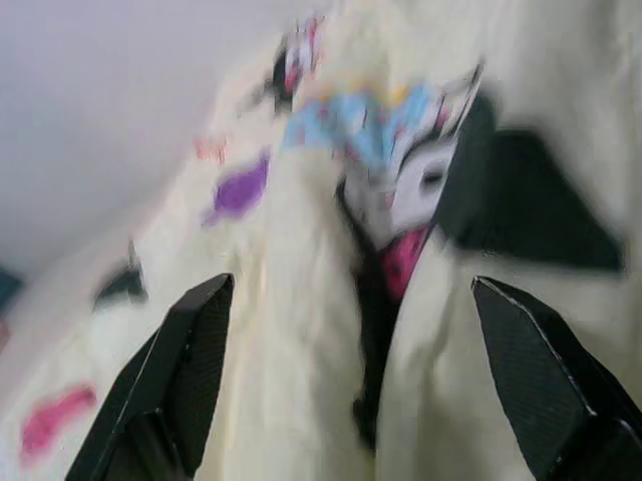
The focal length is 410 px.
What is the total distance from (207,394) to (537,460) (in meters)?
0.068

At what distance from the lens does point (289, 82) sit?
20.82 inches

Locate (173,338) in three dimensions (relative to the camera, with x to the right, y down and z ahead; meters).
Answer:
(-0.029, 0.020, 0.080)

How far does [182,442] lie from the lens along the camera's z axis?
7.3cm

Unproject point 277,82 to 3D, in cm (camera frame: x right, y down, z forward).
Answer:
(-6.1, -21.4, 56.7)

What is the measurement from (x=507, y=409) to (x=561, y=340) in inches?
0.96

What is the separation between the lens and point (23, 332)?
0.698 m

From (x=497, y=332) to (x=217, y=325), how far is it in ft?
0.224

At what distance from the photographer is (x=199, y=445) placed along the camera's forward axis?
8.1 cm

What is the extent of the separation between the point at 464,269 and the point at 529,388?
5.2cm

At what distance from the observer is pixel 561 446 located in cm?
7.3

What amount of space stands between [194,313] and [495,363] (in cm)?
7.3

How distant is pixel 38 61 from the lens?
2.677ft

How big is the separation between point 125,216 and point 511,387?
80.7cm

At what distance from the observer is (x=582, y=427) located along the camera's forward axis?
68 millimetres

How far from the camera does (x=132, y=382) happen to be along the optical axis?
72 millimetres

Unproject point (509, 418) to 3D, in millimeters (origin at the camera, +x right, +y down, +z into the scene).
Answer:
(43, 42, 91)

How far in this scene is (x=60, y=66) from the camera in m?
0.820
